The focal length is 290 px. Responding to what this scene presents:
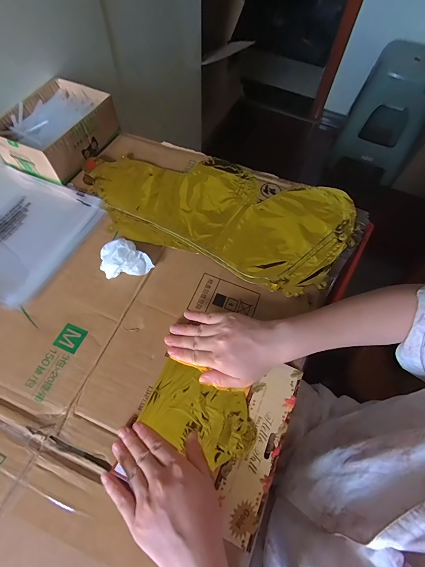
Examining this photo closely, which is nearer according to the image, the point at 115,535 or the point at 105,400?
the point at 115,535

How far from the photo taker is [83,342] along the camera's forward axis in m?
0.39

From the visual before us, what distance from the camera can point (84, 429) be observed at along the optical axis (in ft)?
1.11

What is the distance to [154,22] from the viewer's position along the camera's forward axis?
1020 mm

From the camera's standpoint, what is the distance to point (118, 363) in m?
0.38

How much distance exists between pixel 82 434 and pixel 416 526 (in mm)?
327

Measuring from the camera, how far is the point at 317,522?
32.6cm

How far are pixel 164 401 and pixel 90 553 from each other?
153mm

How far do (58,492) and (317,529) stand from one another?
0.930 feet

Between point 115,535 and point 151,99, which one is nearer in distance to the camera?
point 115,535

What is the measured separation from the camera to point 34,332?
0.39 meters

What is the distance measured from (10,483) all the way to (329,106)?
2.64 metres

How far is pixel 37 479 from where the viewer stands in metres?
0.31

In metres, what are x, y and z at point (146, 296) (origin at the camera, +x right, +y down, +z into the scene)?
(-0.095, 0.019, 0.419)

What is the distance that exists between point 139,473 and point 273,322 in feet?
0.73

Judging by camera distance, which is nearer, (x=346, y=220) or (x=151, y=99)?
(x=346, y=220)

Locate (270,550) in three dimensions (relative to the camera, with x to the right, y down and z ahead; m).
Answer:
(0.074, 0.338, 0.367)

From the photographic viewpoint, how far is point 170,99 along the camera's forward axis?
121.2 cm

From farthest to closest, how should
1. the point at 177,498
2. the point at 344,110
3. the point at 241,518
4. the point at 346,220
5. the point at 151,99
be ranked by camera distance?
the point at 344,110
the point at 151,99
the point at 346,220
the point at 241,518
the point at 177,498

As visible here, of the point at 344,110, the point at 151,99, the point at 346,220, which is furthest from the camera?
the point at 344,110

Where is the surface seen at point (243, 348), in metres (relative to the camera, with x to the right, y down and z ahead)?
(0.037, 0.077, 0.346)

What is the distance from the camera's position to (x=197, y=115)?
126.3cm

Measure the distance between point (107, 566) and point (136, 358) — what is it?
0.20 meters
